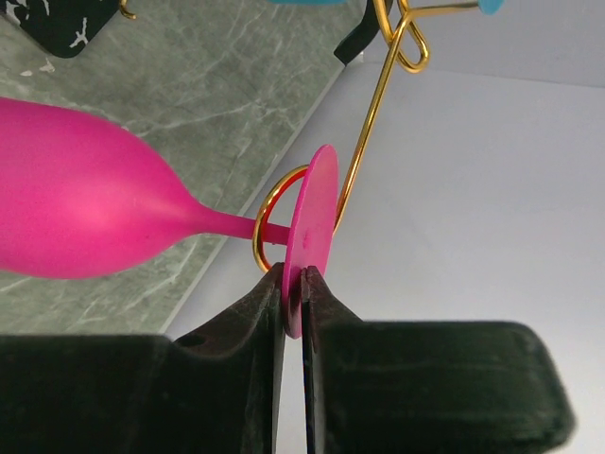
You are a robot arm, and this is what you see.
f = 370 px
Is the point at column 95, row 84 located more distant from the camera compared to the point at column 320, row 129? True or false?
false

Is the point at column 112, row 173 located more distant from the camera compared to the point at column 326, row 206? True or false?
false

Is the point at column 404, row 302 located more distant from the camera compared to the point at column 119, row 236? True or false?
true

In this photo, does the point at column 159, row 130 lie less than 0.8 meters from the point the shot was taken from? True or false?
true

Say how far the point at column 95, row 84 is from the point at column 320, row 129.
roughly 0.343 meters

